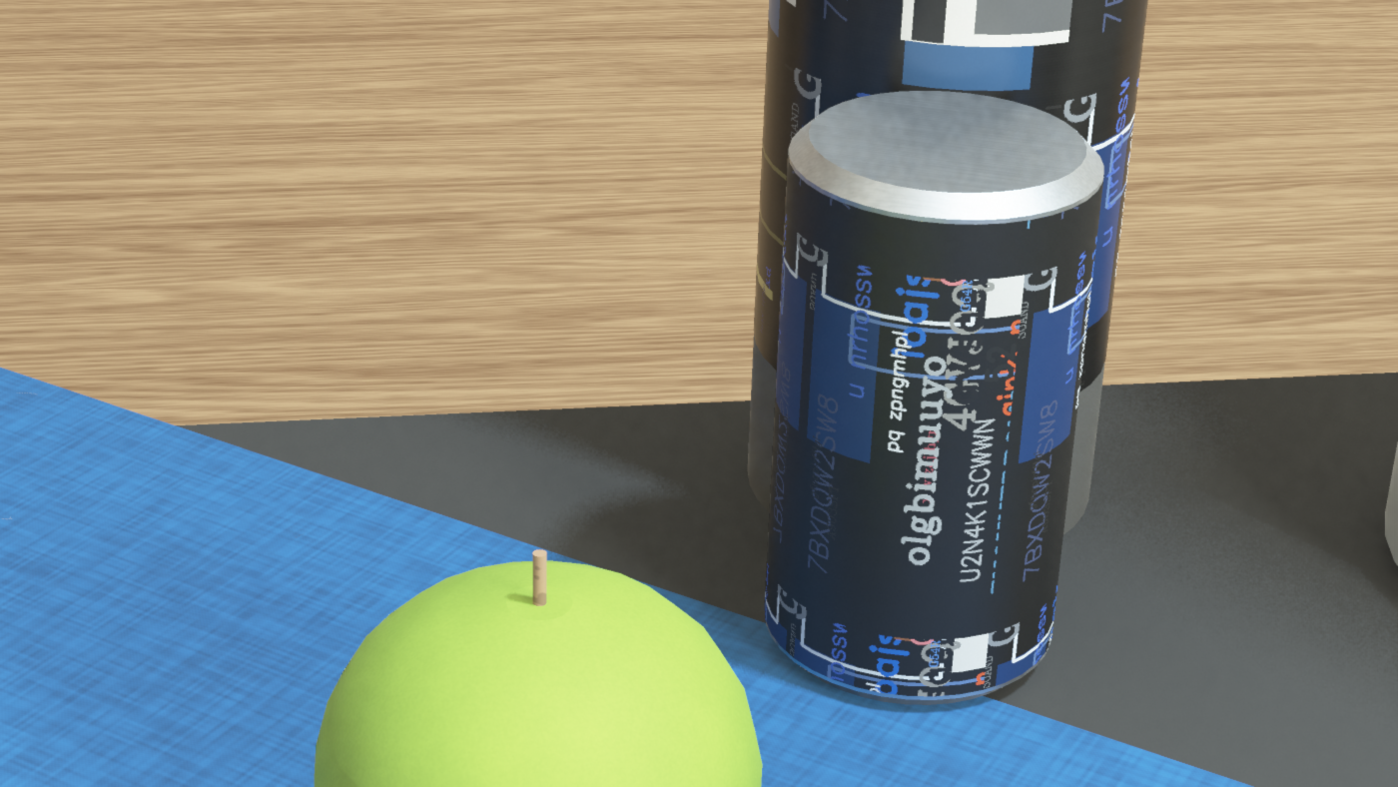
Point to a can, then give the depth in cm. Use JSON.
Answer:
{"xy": [927, 391], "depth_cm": 52.1}

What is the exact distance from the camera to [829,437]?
536mm

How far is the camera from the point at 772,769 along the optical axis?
538 millimetres

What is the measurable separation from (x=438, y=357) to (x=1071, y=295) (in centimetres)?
186.7

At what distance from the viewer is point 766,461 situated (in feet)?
2.08

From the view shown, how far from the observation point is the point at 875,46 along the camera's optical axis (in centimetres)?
56.3

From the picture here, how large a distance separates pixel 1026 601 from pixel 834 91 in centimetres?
12.2

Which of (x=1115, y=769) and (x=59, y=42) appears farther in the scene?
(x=59, y=42)

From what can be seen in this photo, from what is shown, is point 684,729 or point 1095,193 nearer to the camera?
point 684,729

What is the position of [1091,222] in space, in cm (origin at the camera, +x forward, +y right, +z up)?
(52.3, 8.1, 3.5)

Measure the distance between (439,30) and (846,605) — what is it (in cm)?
269.6

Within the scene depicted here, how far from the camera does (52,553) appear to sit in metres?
0.61

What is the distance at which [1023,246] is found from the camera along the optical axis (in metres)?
0.51

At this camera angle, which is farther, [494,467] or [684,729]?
[494,467]

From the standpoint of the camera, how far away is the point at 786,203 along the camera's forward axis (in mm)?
536

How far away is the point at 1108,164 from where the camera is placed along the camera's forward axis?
58.8 cm

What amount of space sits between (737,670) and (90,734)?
142 mm

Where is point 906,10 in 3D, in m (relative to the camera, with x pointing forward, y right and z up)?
(0.556, 0.045, 0.084)
